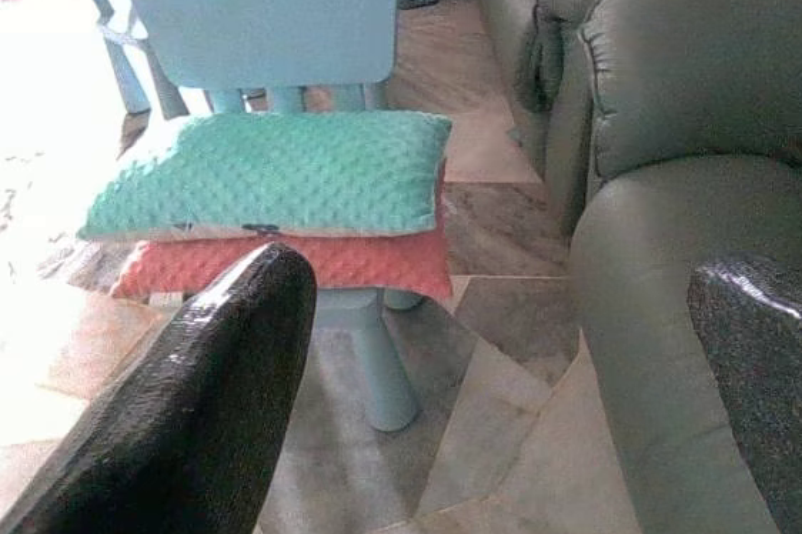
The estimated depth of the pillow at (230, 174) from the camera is 29.3 in.
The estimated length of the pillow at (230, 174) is 17.0 in.
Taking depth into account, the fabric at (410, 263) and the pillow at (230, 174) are 10.1 in apart.
